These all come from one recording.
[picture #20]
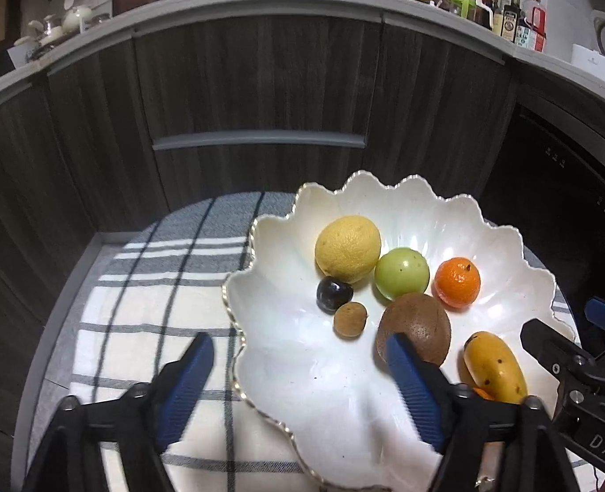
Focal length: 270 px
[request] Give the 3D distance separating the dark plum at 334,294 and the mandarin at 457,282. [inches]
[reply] approx 4 in
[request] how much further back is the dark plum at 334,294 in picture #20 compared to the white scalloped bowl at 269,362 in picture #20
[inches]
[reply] It's 2 in farther away.
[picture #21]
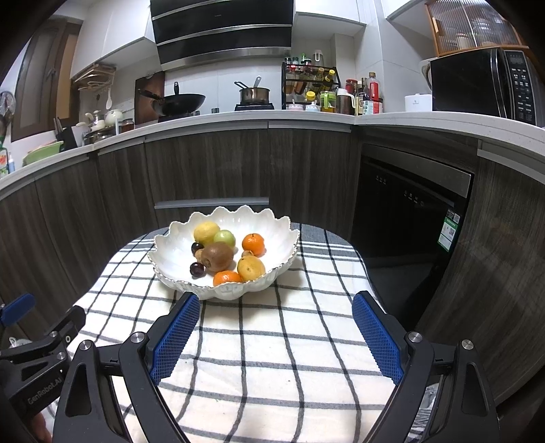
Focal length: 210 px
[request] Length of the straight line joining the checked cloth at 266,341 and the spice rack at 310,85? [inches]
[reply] Estimated: 52 in.
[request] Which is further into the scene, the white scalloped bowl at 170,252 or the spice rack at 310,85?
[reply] Looks like the spice rack.
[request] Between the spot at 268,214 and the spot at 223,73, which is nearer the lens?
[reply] It's the spot at 268,214.
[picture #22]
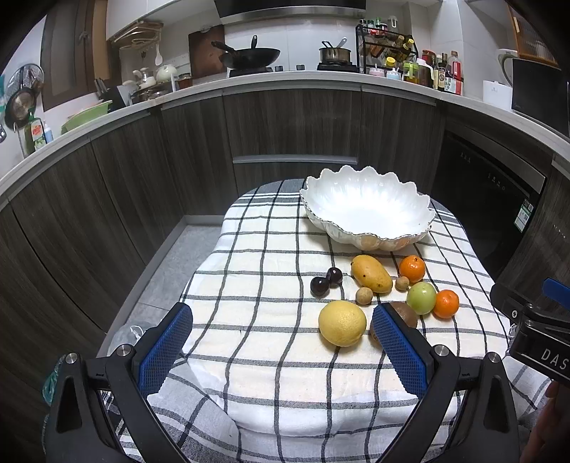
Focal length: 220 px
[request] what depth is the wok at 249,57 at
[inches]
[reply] About 30 in.
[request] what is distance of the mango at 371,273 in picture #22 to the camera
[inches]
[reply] The camera is 12 in from the mango at 371,273 in picture #22.
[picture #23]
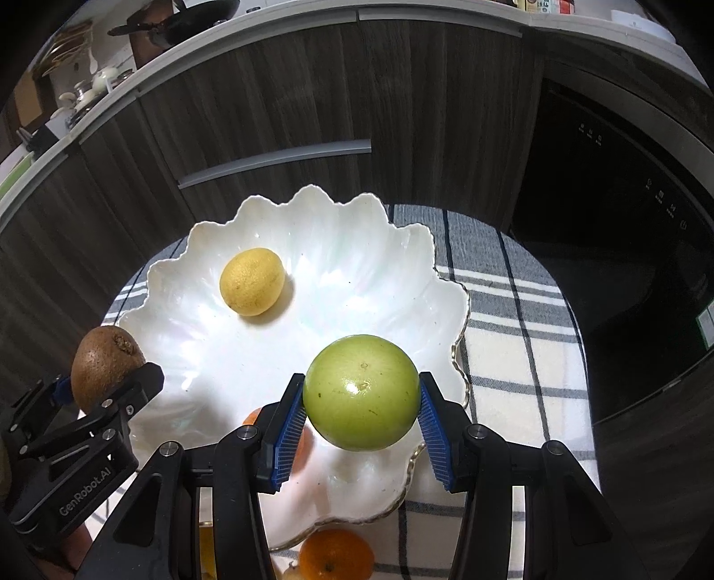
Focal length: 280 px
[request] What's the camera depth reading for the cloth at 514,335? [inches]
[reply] Close to 8 in.
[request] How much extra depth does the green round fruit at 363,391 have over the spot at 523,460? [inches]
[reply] Looks like 1 in.
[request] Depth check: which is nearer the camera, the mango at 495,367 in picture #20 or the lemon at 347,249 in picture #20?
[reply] the mango
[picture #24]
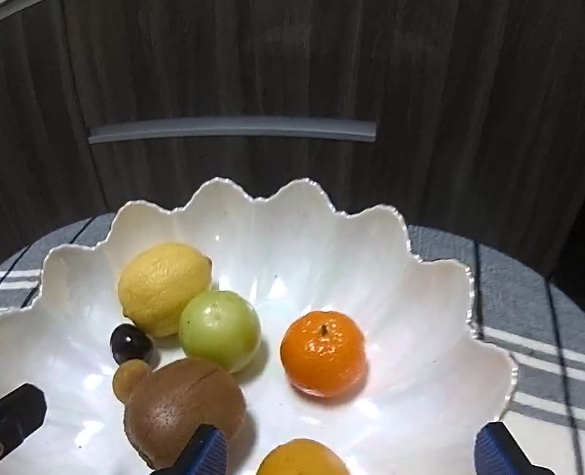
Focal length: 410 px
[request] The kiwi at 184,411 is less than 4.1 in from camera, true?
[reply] no
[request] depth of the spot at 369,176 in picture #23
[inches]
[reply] The spot at 369,176 in picture #23 sits about 26 in away.
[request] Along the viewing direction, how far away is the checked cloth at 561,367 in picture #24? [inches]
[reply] 9 in.
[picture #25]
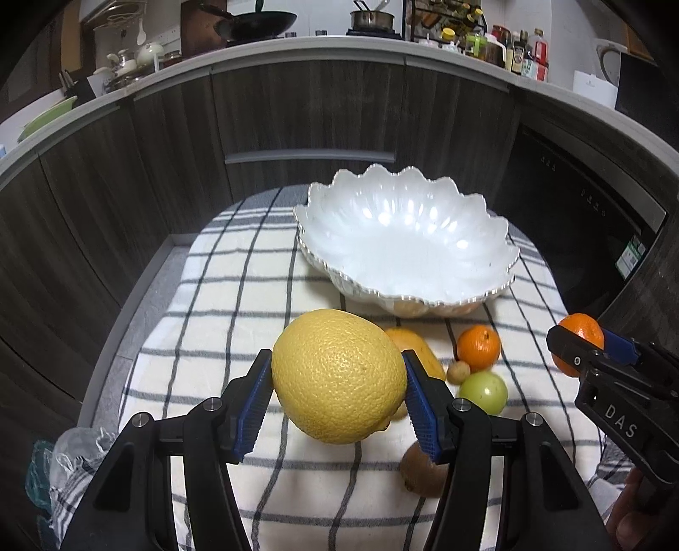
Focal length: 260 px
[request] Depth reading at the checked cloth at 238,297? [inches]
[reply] 12 in.
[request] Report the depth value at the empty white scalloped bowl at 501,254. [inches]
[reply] Its depth is about 11 in.
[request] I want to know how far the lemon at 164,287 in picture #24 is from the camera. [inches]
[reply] The lemon at 164,287 in picture #24 sits about 9 in away.
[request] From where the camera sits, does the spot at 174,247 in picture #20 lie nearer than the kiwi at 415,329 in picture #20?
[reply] no
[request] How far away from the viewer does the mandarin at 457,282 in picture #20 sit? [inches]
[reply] The camera is 8 in from the mandarin at 457,282 in picture #20.
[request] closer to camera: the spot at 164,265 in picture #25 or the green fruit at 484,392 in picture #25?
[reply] The green fruit at 484,392 in picture #25, it seems.
